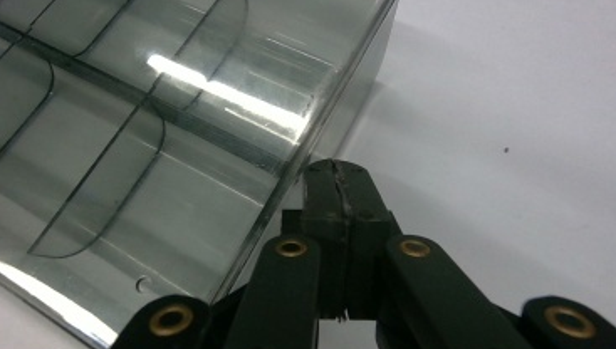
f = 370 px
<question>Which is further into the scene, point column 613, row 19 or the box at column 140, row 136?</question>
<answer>Point column 613, row 19</answer>
